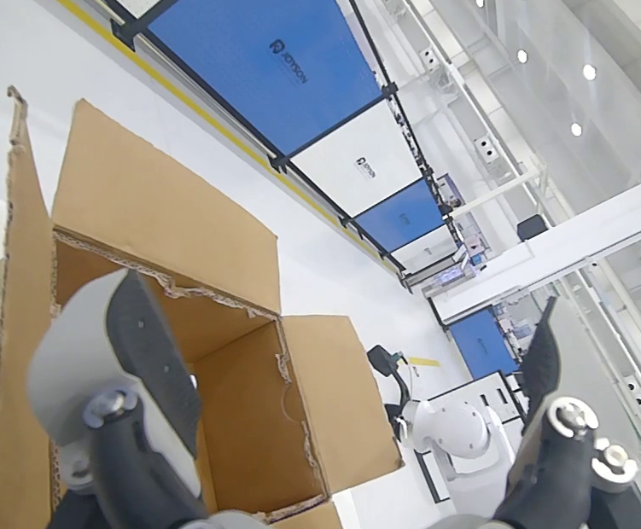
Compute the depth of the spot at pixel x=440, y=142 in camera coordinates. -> 652.2 cm
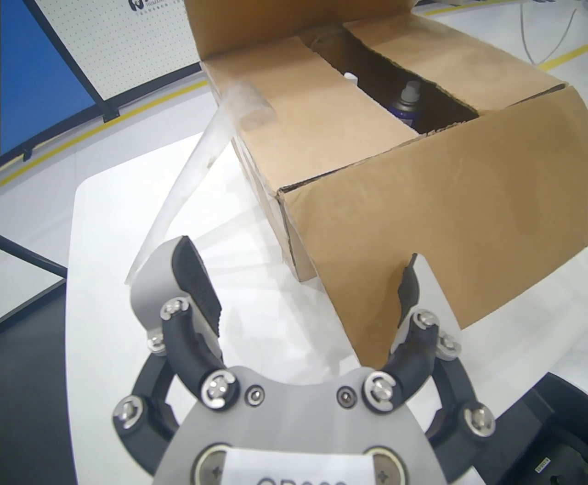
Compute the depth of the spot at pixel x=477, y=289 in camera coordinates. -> 14.2 cm
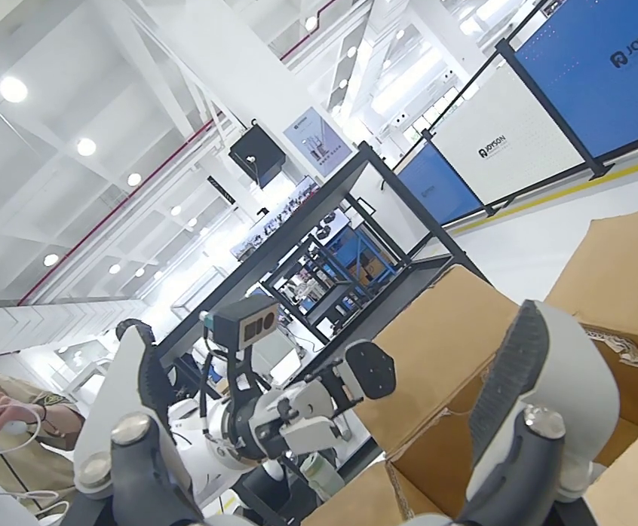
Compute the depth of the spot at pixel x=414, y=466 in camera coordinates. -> 37.3 cm
